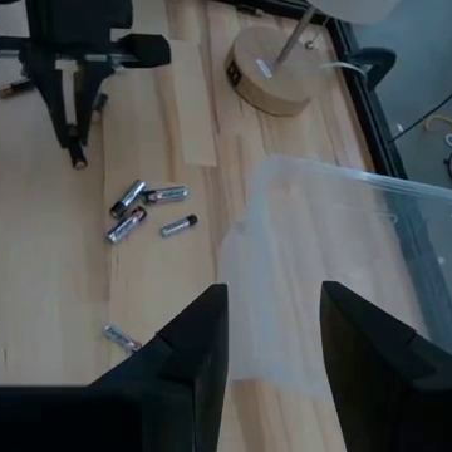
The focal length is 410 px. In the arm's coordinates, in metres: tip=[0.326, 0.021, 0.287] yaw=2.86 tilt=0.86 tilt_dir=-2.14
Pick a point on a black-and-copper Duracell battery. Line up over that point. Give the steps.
Black-and-copper Duracell battery: at (126, 225)
Going straight down, the gripper lands at: (132, 389)
Gap right in the image ≈ -0.023 m
Gap up in the image ≈ 0.157 m
Image right, in the arm's axes = (cos(yaw), sin(yaw)) = (cos(2.86), sin(2.86)) = (-0.961, 0.278)
Image up, in the arm's axes = (-sin(yaw), cos(yaw)) = (-0.278, -0.961)
Move = gap right × image right + gap up × image up = -0.023 × (-0.961, 0.278) + 0.157 × (-0.278, -0.961) = (-0.022, -0.157) m
Target = tip + move = (0.326, 0.021) + (-0.022, -0.157) = (0.304, -0.136) m
Distance to move = √((-0.022)² + (-0.157)²) = 0.159 m
Lined up to begin with (within 0.02 m)? 0.159 ≥ 0.02, so no
